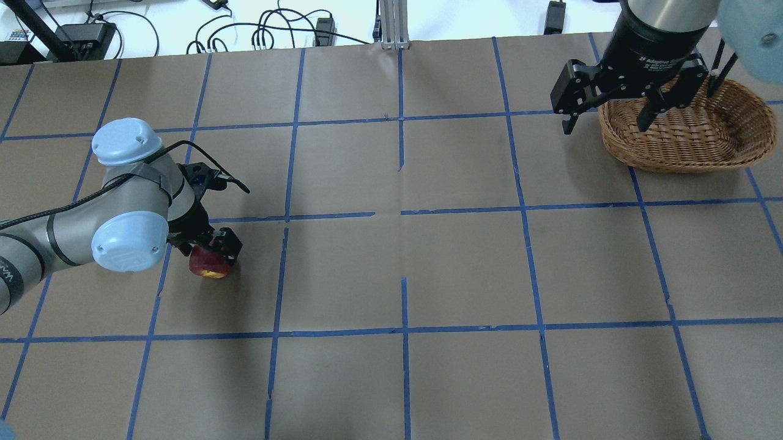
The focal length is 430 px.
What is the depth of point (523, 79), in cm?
100.6
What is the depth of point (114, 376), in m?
0.775
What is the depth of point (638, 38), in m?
0.392
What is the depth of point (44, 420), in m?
0.753
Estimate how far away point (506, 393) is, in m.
0.734
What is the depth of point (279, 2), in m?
1.285
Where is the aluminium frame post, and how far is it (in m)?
(394, 14), 0.974 m
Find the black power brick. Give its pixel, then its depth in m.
(555, 20), 1.154 m
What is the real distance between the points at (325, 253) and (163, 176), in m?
0.361
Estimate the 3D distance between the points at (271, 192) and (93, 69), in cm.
63.1
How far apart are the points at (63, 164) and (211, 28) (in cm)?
54.1
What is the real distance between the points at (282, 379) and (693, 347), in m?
0.727
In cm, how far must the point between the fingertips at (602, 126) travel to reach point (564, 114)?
6.4
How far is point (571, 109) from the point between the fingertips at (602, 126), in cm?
7.3
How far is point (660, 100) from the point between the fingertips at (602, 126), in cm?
7.6
